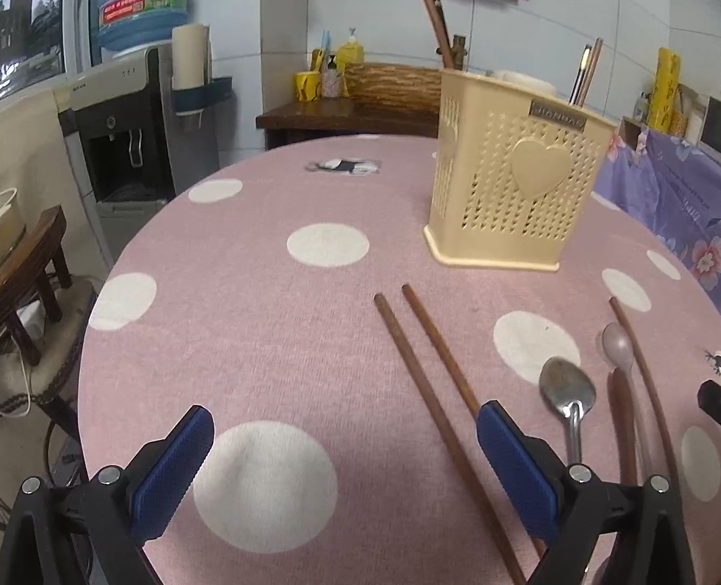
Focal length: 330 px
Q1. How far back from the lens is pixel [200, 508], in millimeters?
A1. 117 millimeters, roughly.

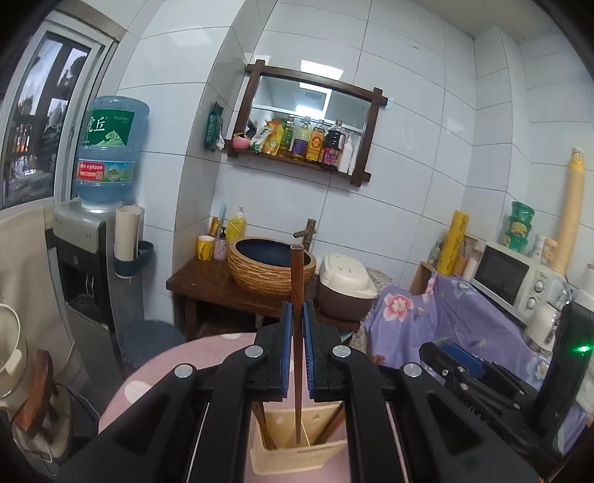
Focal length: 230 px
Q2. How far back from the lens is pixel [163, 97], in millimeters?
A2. 645 millimeters, roughly.

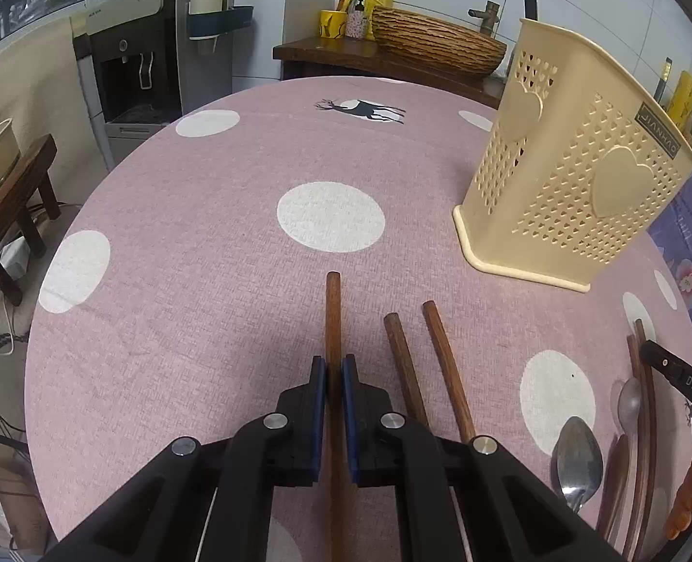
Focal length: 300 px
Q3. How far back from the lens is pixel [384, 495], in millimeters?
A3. 100 millimeters, roughly.

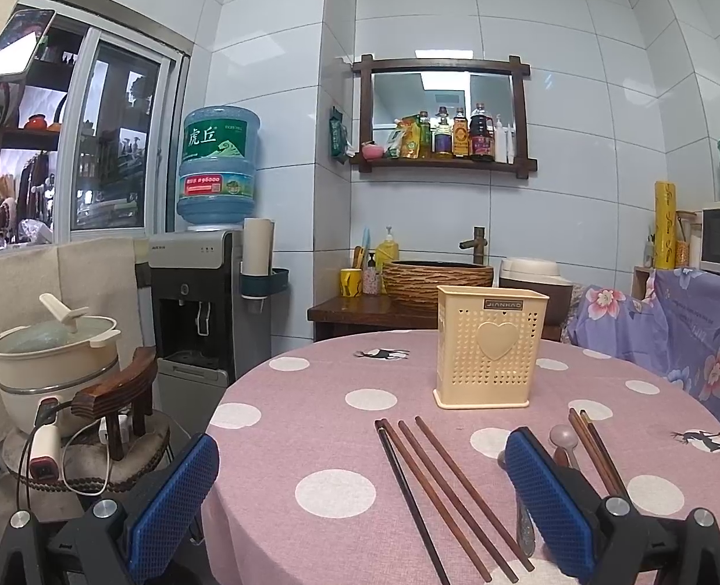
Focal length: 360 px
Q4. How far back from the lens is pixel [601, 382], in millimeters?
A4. 516 millimeters, roughly.

